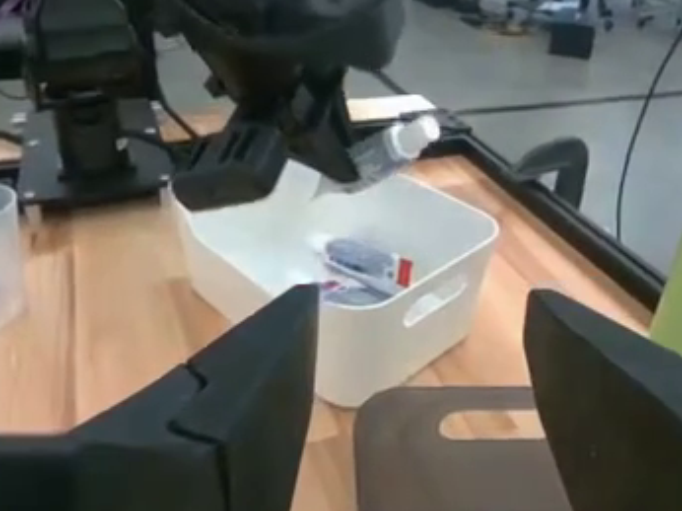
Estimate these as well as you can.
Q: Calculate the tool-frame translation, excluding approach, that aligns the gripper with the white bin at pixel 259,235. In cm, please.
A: Left by 9.9 cm; down by 13.9 cm.
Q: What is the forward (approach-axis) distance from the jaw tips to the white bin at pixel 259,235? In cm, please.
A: ~34.7 cm.
